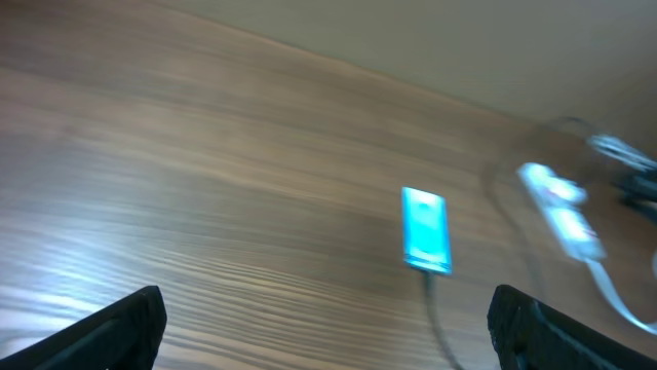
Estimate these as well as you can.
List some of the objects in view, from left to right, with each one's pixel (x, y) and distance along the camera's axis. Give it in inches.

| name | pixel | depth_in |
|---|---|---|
| light blue rectangular device | [426, 242] | 20.7 |
| white power strip | [557, 198] | 24.7 |

